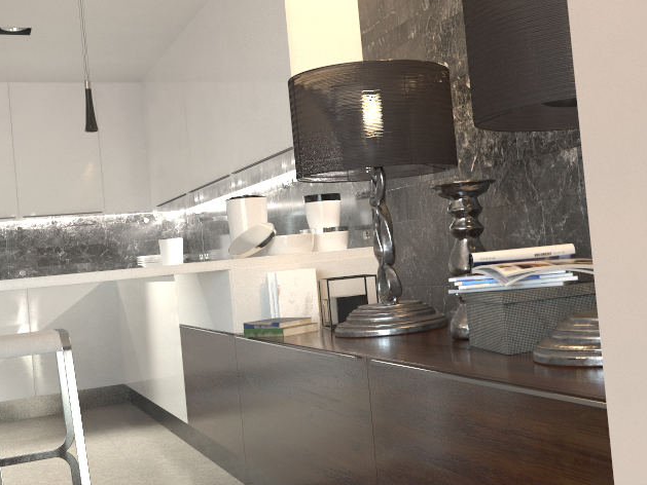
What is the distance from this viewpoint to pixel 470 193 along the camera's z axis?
107 inches

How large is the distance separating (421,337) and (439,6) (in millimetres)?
1328

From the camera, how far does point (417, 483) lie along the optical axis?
2.31m

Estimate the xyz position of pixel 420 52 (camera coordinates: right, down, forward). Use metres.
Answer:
(0.39, -0.77, 3.63)

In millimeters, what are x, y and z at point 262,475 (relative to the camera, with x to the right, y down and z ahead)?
(-244, 960, 3821)

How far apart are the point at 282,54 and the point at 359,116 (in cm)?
123

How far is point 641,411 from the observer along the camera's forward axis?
1065mm

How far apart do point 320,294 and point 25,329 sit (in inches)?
150

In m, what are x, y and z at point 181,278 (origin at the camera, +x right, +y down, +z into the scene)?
(-0.73, 0.19, 4.84)

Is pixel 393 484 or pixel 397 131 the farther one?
pixel 397 131

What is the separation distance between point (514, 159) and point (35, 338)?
176 cm

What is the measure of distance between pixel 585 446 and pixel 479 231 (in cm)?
122

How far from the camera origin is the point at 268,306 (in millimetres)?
3972

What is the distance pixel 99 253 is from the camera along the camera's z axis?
7.67 m

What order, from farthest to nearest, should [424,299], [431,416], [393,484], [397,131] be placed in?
[424,299] > [397,131] > [393,484] > [431,416]

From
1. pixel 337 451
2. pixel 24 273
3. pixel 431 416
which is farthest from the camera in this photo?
pixel 24 273

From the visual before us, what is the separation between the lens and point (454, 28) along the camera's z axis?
11.0ft

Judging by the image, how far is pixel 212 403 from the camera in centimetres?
440

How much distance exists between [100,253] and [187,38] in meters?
2.47

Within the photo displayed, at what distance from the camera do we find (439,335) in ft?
9.64

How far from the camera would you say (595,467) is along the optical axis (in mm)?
1589

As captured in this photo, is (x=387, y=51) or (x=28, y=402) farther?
(x=28, y=402)

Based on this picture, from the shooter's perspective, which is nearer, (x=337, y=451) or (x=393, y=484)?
(x=393, y=484)
